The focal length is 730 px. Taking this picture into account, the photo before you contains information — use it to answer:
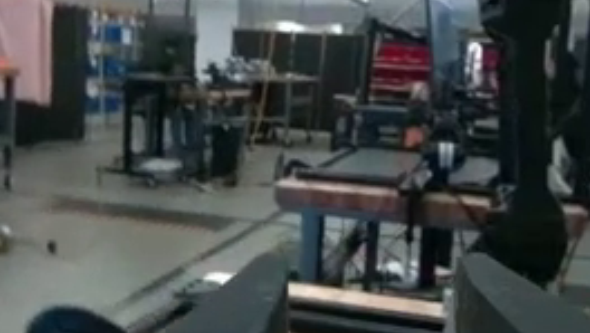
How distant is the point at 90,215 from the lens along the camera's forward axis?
5199 mm

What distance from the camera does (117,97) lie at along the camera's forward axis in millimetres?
6316

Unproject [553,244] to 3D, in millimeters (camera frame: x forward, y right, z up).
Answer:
(732, 263, -80)

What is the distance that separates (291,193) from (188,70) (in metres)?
4.307

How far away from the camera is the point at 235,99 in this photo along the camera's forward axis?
596.9cm

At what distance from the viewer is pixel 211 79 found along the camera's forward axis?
6.016 meters

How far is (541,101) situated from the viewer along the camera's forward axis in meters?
0.739

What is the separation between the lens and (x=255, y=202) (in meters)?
5.677

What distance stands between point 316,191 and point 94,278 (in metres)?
2.301

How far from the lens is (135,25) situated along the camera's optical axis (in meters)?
5.988

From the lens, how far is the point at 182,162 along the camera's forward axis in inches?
244.73

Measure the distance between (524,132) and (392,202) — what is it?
1.107m

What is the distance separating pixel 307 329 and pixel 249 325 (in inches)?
29.68

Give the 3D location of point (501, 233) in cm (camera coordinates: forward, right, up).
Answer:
(73.2, 21.0, -6.8)

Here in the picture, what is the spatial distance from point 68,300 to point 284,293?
11.774 ft

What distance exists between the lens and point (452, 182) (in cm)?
189.2

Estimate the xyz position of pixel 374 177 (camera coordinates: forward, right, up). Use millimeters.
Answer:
(2001, 220, -30)
